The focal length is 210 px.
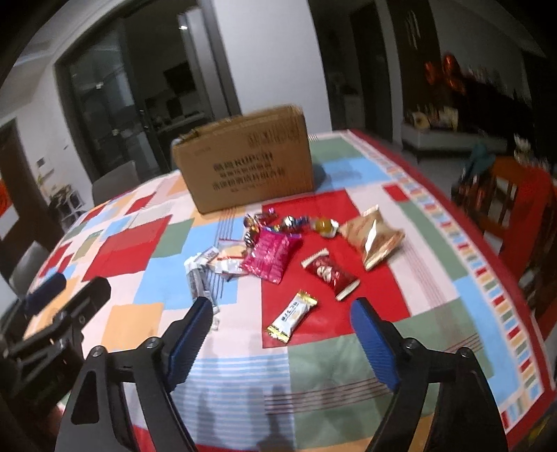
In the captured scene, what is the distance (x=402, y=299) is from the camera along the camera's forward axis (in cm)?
19.9

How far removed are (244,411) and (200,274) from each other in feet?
0.600

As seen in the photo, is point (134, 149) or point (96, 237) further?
point (134, 149)

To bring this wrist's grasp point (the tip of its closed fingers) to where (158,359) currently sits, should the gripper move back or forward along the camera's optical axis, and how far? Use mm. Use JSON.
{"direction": "back", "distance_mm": 67}

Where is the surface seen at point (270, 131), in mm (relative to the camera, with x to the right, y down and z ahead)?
(-18, -168, 305)

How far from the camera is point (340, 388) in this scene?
0.491 feet

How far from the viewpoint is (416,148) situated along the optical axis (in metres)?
1.866

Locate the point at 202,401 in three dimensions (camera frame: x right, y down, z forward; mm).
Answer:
(-78, 159, 156)

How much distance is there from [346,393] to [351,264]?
15.0 cm

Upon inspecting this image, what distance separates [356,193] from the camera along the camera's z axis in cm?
36.4

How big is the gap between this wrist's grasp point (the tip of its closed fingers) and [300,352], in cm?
9.2

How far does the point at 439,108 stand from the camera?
165.8cm

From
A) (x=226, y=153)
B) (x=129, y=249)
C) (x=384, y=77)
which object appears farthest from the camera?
(x=384, y=77)

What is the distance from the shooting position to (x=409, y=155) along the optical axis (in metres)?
2.071

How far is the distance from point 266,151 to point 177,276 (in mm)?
242

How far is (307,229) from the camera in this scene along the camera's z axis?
0.315m

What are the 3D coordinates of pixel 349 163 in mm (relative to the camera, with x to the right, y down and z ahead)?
(157, -177, 461)

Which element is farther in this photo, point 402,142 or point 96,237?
point 402,142

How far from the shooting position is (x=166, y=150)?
3050mm

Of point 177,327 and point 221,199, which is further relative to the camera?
point 221,199

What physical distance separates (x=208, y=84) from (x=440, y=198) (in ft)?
5.461

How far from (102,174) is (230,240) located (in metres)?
2.104

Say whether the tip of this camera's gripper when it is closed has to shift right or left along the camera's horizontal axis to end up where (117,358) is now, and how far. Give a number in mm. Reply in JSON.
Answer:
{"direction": "left", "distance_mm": 69}

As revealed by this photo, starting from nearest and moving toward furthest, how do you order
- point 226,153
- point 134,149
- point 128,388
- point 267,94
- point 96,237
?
point 128,388 → point 226,153 → point 96,237 → point 267,94 → point 134,149

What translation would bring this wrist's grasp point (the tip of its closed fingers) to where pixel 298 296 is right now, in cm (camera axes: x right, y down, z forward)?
(1.6, 2.3, 9.3)

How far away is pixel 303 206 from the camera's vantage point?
36.2 centimetres

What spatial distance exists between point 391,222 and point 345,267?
0.367 feet
